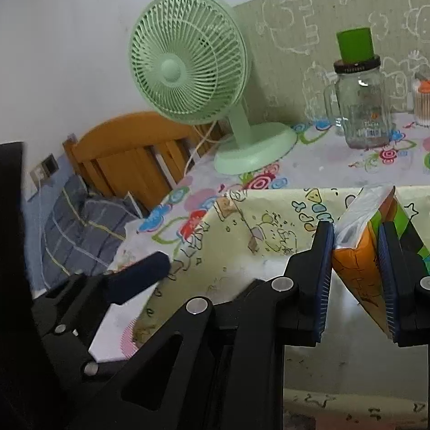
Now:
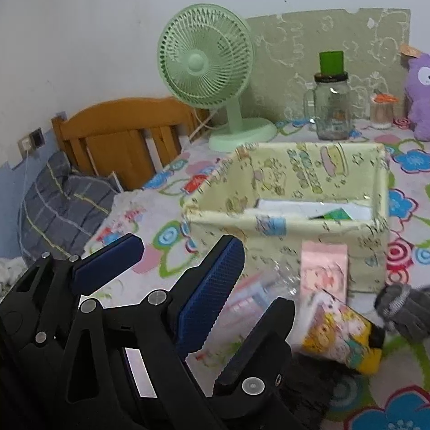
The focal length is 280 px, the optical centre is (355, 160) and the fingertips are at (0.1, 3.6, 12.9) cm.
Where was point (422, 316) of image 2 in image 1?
out of view
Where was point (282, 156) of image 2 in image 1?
[286, 211]
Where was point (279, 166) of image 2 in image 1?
[284, 223]
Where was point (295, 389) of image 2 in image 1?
out of view
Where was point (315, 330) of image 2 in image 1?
out of view
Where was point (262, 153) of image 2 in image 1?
[255, 206]
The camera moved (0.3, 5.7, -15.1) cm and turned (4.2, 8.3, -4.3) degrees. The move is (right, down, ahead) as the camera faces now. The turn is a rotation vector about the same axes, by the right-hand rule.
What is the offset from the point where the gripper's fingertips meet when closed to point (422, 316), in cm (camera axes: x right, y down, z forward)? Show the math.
Same point in image 1: out of view, so can't triangulate
Estimated depth ~ 20.6 cm
Right of the camera ~ 5.8 cm
Down from the camera ~ 13.3 cm
From the fingertips = (right, down, depth) - fingertips = (5.8, 13.3, 20.6) - (0.1, 3.6, 12.9) = (5.7, 9.7, 7.7) cm
Between the fingers? no
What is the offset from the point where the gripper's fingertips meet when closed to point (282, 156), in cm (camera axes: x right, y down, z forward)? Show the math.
Same point in image 1: (286, 211)
Lens distortion: small
With the camera's turn undone = (286, 211) rotated by (-4.2, -8.3, 4.3) degrees = (235, 228)
Shift in y = 228 - 156 = 72 px
Pixels from centre = 228 - 160 = 68 px
Depth = (focal length * move down - pixels from centre * move ahead) / shift = (280 * 5.7 - 68 * (-15.1)) / 72 = (1596 - (-1026.8)) / 72 = 2622.8 / 72 = 36.4 cm
Right of the camera = (x - centre x) * depth / focal length = (282 - 355) * 36.4 / 280 = -9.5 cm
Down from the camera = (y - centre y) * depth / focal length = (156 - 160) * 36.4 / 280 = -0.5 cm
From the fingertips = (right, down, depth) - fingertips = (-9.5, -0.5, 36.4) - (0.1, 3.6, 12.9) = (-9.6, -4.1, 23.5) cm
Between the fingers? no
